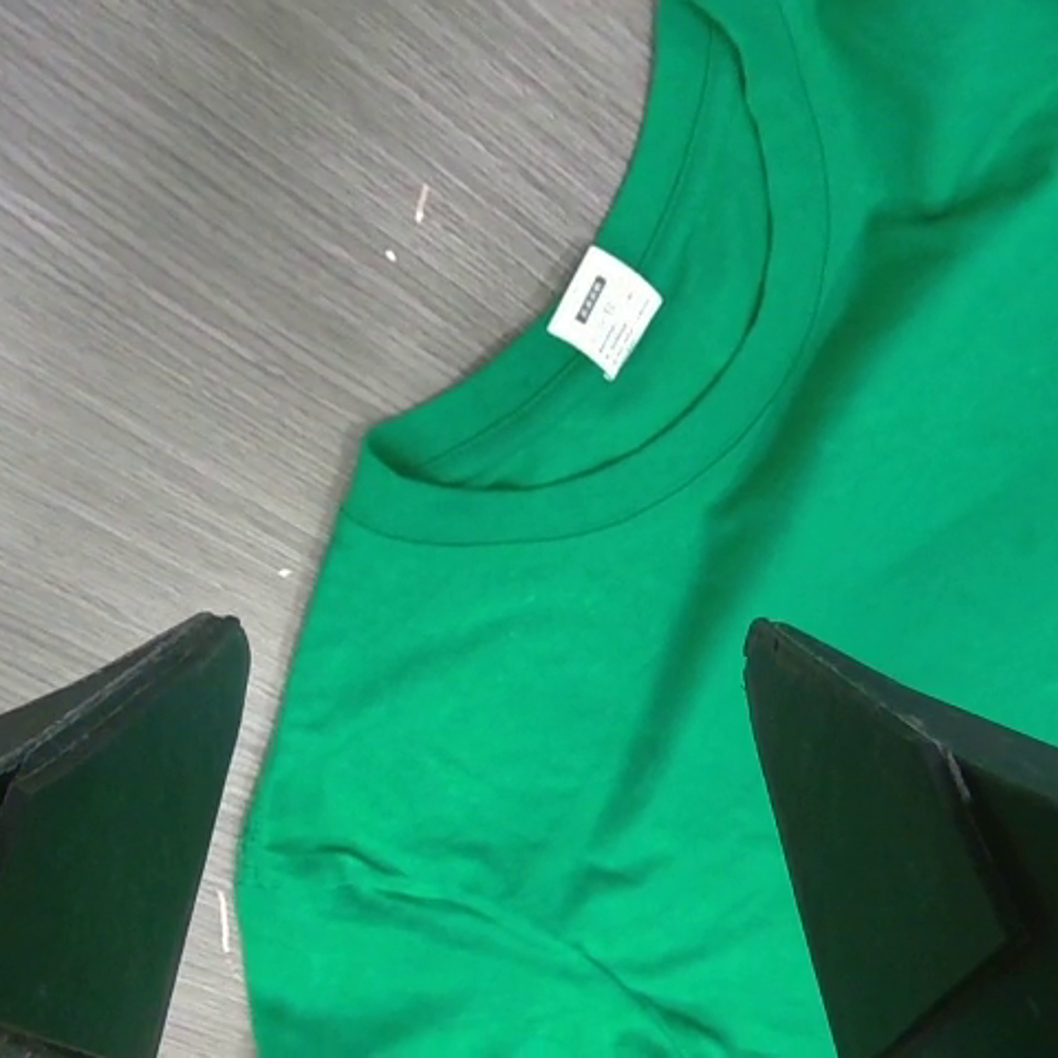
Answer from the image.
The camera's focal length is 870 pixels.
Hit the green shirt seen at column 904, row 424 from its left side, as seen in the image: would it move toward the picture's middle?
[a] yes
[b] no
b

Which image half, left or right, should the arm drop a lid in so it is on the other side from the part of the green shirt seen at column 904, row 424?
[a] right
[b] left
b

